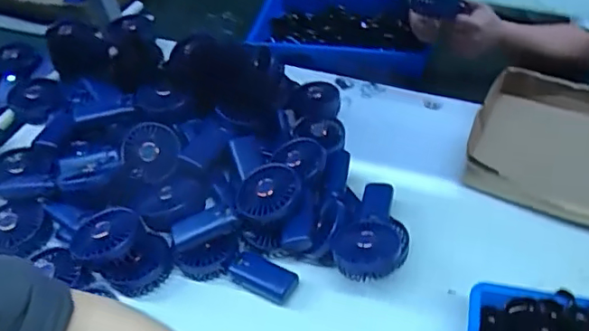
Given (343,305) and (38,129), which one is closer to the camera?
(343,305)

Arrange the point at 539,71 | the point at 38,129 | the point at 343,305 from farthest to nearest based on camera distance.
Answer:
the point at 38,129, the point at 539,71, the point at 343,305

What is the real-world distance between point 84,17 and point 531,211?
3.433 ft

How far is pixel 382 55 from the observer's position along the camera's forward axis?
3.758 feet

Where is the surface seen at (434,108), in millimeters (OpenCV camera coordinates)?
(284, -117, 1088)

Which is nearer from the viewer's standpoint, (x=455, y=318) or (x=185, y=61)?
(x=455, y=318)

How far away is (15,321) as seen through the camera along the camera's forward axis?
34.3cm

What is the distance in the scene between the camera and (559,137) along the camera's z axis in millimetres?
889

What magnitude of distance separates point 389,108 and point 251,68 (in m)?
0.28

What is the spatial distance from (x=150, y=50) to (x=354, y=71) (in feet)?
1.26

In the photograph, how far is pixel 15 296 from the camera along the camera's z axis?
344mm

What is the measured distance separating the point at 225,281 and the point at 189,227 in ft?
0.30

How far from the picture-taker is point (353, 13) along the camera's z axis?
4.348 ft

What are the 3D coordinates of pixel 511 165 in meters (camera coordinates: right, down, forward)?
(0.372, 0.000, 0.893)

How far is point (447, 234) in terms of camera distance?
0.89 meters

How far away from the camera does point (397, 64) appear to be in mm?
1160

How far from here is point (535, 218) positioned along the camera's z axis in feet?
2.72

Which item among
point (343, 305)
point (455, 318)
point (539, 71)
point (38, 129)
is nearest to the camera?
point (455, 318)

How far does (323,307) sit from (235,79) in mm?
421

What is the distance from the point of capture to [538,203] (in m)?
0.82

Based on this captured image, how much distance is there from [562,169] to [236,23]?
880mm

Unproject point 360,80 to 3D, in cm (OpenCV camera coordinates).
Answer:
(14.0, -17.1, 112.5)

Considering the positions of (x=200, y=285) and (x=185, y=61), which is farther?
(x=185, y=61)
